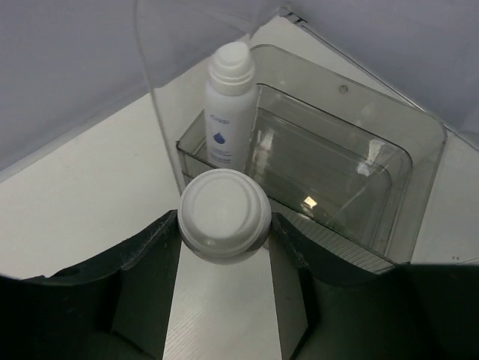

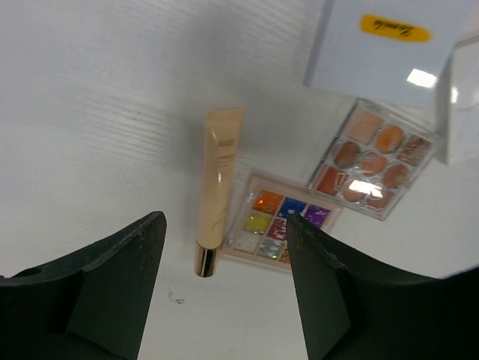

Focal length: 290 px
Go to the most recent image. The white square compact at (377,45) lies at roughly 0.156 metres from the camera.
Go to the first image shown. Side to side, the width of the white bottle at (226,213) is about 0.041 metres.
